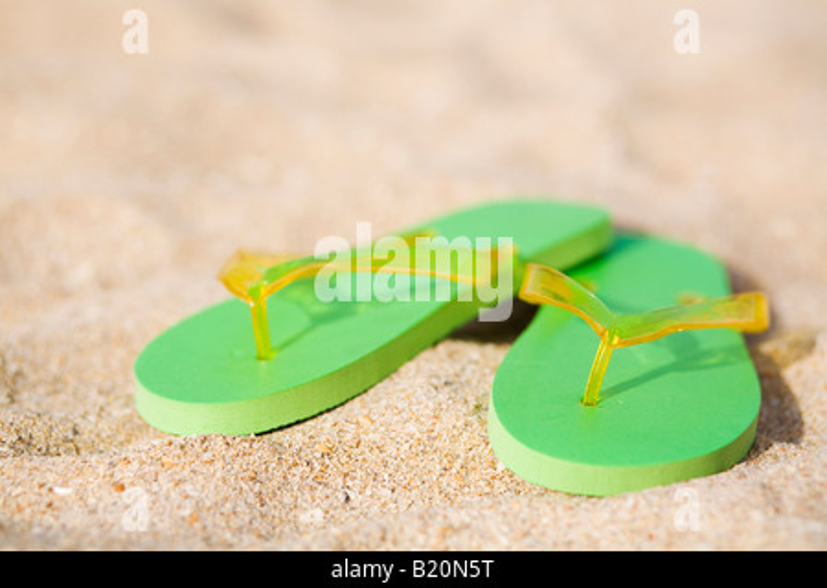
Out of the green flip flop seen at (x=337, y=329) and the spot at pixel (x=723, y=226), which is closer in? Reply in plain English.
The green flip flop seen at (x=337, y=329) is closest.
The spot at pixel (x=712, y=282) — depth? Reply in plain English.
The depth is 53.9 cm.
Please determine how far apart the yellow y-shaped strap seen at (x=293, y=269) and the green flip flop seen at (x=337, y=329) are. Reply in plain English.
Around 2.9 cm, point to point.
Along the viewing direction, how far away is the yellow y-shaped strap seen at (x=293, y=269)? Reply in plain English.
48.0 cm, roughly.
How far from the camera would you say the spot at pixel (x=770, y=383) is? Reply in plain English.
Roughly 49.6 cm.
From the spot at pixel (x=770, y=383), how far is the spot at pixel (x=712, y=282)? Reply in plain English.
My estimate is 6.1 cm.
